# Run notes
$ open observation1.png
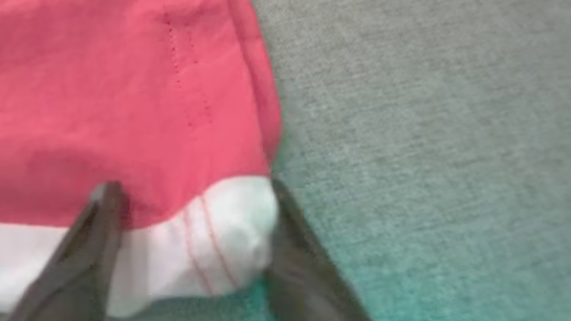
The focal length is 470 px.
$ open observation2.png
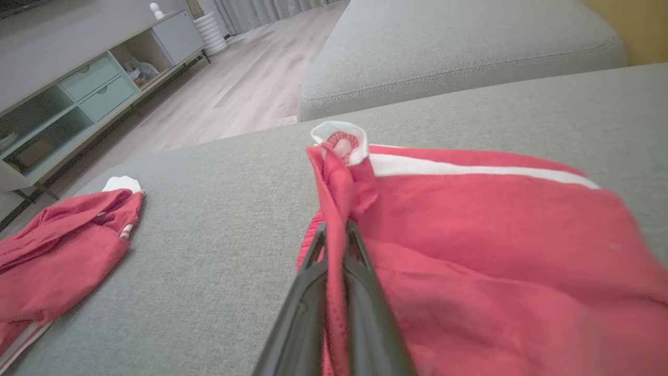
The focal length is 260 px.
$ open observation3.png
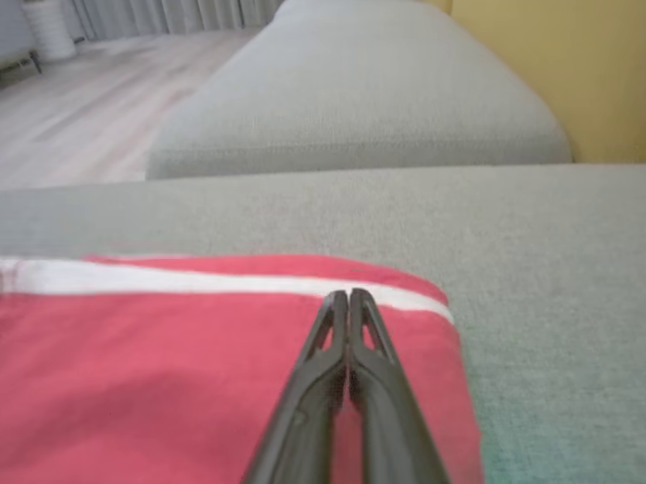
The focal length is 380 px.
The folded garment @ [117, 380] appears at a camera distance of 4.1 inches.
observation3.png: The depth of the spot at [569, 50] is 20.3 inches.
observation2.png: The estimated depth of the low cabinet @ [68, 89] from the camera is 59.0 inches.
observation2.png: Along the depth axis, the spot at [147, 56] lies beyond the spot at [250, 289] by 77.5 inches.
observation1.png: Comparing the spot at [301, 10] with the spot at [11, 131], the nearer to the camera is the spot at [11, 131].
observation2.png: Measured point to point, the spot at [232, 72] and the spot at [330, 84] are 79.5 inches apart.
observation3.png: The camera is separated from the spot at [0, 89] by 89.7 inches.
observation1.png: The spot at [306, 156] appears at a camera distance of 4.4 inches.
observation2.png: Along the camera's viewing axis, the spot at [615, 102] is 8.1 inches out.
